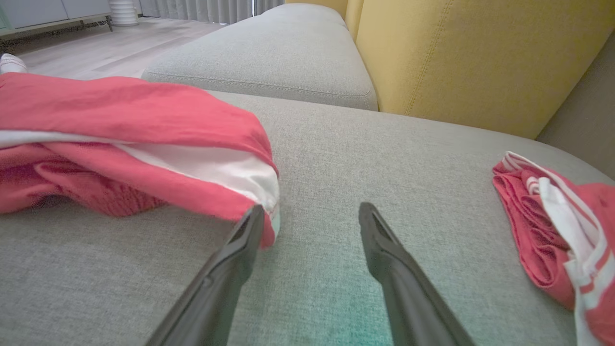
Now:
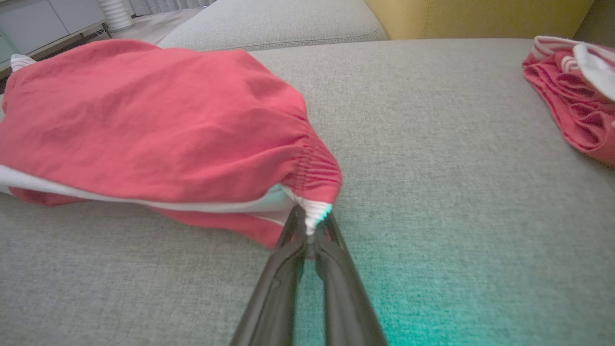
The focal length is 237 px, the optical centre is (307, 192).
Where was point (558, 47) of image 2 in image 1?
[525, 164]
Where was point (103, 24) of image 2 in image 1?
[106, 16]
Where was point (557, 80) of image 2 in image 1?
[521, 199]
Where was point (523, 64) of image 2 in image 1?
[494, 169]
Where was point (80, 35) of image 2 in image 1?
[80, 22]
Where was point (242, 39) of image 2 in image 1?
[241, 75]
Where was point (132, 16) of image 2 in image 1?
[139, 15]
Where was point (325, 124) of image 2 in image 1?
[303, 208]
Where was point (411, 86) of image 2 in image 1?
[389, 178]
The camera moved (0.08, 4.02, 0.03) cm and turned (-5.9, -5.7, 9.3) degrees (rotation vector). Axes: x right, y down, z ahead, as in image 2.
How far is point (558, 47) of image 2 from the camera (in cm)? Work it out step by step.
Match in image 1: (525, 164)
Lens distortion: too large to triangulate
Depth by eye ≈ 17.0 cm
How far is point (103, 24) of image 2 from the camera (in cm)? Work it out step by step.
Match in image 1: (106, 16)
Lens distortion: too large to triangulate
Depth by eye ≈ 228.0 cm
